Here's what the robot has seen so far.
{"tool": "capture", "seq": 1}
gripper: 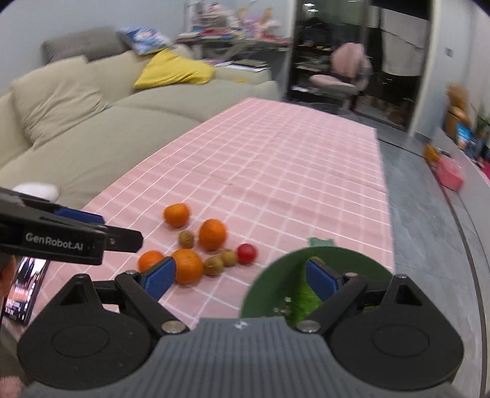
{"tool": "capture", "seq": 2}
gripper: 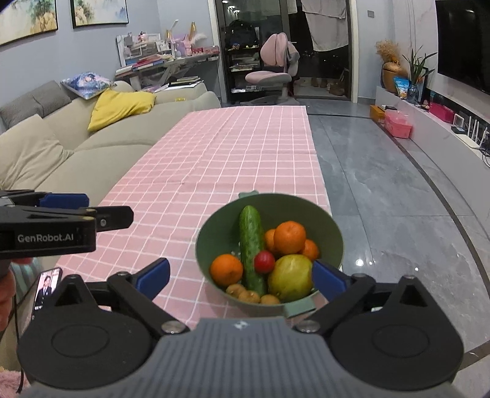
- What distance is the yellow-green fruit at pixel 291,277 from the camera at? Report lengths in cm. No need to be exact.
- About 27 centimetres.
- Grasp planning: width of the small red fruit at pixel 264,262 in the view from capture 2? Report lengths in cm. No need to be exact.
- 3 centimetres, roughly.
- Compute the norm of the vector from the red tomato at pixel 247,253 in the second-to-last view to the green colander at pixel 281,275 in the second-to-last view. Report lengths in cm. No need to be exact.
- approx 8 centimetres
